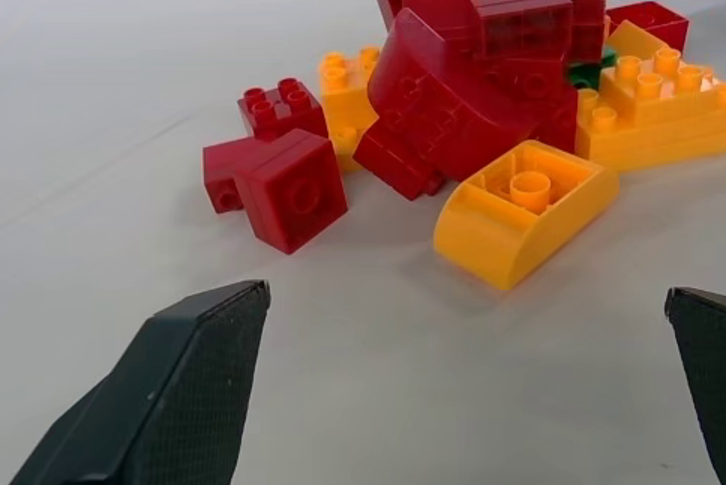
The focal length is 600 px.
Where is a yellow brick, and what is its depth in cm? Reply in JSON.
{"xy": [348, 114], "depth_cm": 22.8}
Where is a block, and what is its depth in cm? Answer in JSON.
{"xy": [525, 204], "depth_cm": 17.9}
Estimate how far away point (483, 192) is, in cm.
17.5
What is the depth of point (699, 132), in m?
0.21
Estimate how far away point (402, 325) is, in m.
0.18
